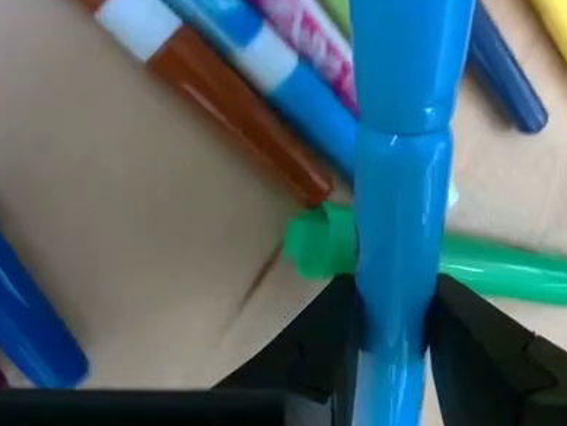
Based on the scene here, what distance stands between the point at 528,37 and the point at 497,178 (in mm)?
44

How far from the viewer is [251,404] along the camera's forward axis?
0.115 ft

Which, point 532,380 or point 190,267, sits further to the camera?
point 190,267

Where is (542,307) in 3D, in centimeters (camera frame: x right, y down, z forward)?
(9.8, 3.6, 16.9)

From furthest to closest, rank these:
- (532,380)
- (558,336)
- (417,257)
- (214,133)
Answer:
(558,336) > (214,133) > (417,257) > (532,380)

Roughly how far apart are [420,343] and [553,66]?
0.349 ft

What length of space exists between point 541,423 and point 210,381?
9.0cm

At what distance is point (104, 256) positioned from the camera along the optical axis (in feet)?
0.343

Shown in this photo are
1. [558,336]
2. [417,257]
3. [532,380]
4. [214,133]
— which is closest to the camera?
[532,380]

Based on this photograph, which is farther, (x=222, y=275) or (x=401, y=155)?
(x=222, y=275)

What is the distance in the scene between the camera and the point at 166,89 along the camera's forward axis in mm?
99

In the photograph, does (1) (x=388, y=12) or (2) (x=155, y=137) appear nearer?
(1) (x=388, y=12)

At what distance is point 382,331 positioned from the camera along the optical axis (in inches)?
3.55

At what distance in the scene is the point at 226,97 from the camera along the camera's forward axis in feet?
0.324

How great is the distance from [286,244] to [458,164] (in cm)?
6.1

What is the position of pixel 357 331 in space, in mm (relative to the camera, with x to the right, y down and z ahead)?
(14, 23, 90)

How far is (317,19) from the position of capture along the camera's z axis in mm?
102

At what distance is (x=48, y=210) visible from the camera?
3.88 inches

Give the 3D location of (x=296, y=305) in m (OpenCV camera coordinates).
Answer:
(0.004, 0.025, 0.126)

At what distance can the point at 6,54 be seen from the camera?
0.089 metres

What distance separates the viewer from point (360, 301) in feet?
0.297
